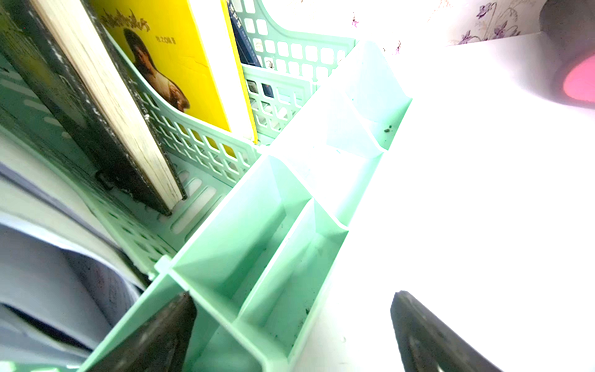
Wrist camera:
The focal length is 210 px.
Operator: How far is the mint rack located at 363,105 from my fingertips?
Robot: That's about 0.224m.
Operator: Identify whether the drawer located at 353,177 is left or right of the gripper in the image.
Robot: My answer: right.
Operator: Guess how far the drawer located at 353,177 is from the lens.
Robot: Close to 0.192m.
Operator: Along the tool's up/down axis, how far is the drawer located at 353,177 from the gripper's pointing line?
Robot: I'd say 0.006m up.
